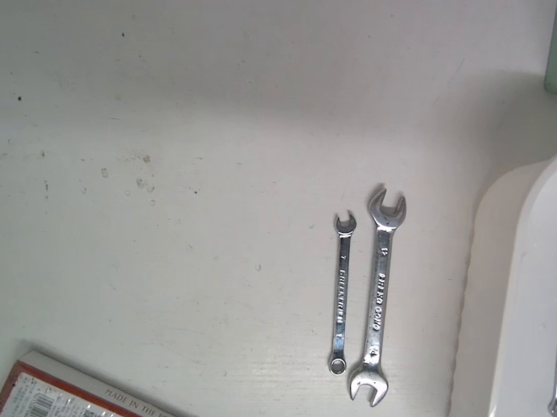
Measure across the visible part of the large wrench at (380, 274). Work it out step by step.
Actual size ≈ 12.5 cm
Opposite edges: (368, 386), (387, 210)
Apparent size = √((387 − 368)² + (386 − 210)²) = 177 px
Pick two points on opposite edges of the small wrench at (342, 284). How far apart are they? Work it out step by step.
Actual size ≈ 10.8 cm
Opposite edges: (339, 374), (345, 221)
Apparent size = √((345 − 339)² + (374 − 221)²) = 153 px
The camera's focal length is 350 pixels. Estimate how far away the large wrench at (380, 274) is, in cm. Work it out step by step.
Distance from the camera = focal length × actual size / apparent size = 350 × 12.5 / 177 = 24.7 cm
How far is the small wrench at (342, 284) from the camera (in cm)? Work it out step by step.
Distance from the camera = focal length × actual size / apparent size = 350 × 10.8 / 153 = 24.7 cm
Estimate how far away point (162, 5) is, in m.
0.21
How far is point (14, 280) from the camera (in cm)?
22.4
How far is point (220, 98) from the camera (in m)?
0.22
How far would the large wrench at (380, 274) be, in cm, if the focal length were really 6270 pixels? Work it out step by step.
Distance from the camera = focal length × actual size / apparent size = 6270 × 12.5 / 177 = 442.8 cm
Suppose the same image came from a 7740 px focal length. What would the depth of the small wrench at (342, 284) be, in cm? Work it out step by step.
Distance from the camera = focal length × actual size / apparent size = 7740 × 10.8 / 153 = 546.4 cm
